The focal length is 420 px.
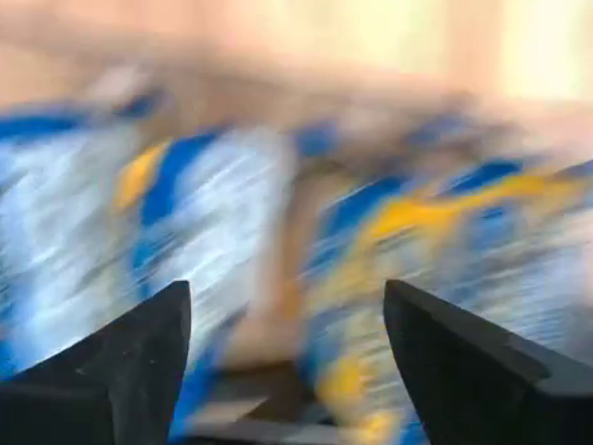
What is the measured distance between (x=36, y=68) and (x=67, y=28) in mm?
28

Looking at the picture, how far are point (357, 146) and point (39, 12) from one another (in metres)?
0.182

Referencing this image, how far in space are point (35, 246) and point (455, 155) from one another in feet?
0.737

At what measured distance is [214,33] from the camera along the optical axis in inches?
8.25

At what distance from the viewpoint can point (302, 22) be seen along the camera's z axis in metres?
0.211

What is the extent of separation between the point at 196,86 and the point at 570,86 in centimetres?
19.6

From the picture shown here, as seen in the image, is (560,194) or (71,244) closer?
(71,244)

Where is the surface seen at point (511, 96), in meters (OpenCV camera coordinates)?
(0.113, -0.066, 0.232)

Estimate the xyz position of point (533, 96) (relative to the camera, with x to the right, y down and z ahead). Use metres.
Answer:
(0.124, -0.066, 0.233)

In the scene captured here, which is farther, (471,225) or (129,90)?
(471,225)

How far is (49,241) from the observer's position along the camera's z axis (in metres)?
0.188

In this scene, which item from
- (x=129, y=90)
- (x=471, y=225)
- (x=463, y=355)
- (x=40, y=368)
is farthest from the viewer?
(x=471, y=225)

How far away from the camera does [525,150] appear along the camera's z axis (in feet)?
0.799

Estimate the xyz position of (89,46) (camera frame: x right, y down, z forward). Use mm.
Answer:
(-109, -92, 207)

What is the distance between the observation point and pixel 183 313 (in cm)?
9.1

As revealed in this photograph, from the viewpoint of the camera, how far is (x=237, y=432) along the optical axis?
0.235 m

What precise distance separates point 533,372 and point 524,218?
20.9 cm

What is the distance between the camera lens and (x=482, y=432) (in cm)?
7.4

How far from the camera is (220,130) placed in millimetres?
228

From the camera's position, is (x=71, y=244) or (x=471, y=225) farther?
(x=471, y=225)

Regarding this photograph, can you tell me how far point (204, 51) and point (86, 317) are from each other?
0.489 ft

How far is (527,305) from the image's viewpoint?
25.7 centimetres

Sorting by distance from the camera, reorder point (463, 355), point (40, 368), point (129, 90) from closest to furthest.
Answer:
point (40, 368)
point (463, 355)
point (129, 90)
